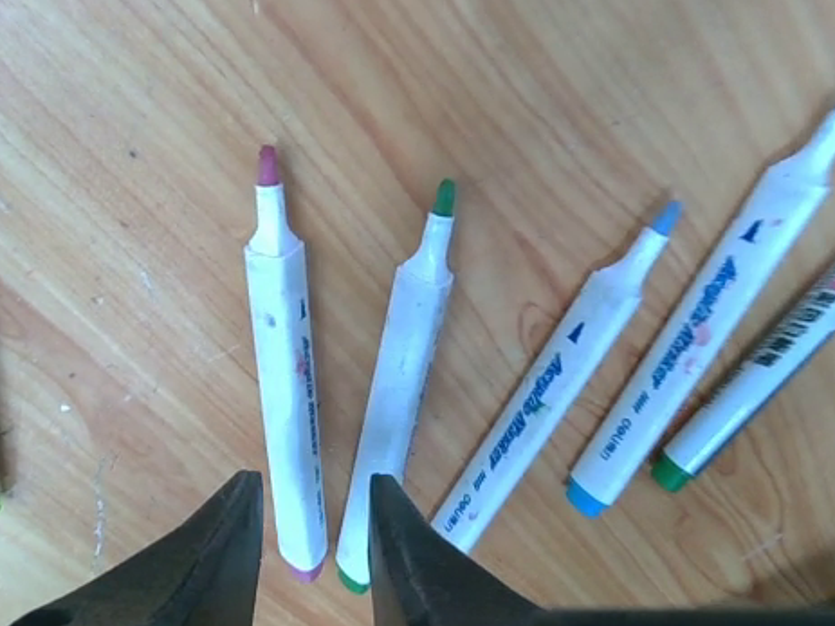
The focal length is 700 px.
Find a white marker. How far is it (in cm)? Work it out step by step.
Location: (792, 188)
Endpoints: (697, 277), (746, 311)
Apparent span = sqrt((746 - 697)^2 + (311 - 277)^2) = 60 px
Actual span: about 1.3 cm
Distance from the camera = focal length * actual span / apparent span = 700 * 1.3 / 60 = 15.2 cm
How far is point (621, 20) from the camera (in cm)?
13.4
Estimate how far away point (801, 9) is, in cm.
13.4
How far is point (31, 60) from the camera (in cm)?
13.2
